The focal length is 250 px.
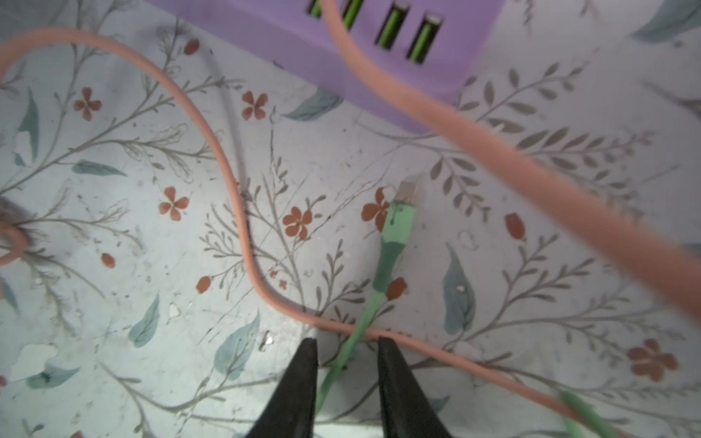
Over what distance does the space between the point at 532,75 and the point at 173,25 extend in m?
0.150

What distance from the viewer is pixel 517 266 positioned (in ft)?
0.301

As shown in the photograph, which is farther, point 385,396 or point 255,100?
point 255,100

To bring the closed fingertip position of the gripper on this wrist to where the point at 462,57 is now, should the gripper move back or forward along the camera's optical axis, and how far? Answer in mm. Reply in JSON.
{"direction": "back", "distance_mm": 30}

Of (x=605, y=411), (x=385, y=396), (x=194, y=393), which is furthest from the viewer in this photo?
(x=194, y=393)

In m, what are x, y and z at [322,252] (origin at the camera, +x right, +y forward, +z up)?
(-0.010, 0.101, -0.015)

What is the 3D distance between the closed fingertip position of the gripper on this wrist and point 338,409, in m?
0.026

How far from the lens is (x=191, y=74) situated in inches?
4.25

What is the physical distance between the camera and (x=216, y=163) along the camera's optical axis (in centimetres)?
10.7

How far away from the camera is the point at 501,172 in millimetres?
90

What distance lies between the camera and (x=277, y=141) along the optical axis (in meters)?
0.103

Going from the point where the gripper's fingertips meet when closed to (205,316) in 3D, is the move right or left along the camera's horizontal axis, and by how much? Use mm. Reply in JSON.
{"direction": "left", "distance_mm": 64}

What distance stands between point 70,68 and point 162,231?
87mm

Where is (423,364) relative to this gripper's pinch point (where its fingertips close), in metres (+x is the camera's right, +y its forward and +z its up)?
(0.029, 0.001, -0.005)

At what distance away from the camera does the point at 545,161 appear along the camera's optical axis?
90 mm

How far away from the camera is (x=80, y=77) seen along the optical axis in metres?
0.116

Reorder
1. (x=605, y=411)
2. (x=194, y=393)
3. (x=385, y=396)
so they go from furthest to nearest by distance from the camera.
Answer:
(x=194, y=393) → (x=605, y=411) → (x=385, y=396)

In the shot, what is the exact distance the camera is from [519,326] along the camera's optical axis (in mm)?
92

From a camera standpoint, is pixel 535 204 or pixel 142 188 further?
pixel 142 188

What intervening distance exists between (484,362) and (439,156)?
0.076 metres

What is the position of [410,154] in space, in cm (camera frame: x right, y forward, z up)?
(2.5, 9.6, 2.2)

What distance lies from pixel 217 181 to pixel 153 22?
0.242 ft

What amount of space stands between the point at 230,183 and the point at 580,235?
136 mm

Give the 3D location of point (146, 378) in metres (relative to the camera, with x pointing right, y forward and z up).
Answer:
(-0.093, 0.113, -0.071)

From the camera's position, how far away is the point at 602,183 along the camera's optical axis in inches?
3.45

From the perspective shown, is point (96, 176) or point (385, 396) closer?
point (385, 396)

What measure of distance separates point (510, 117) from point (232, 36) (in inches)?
4.38
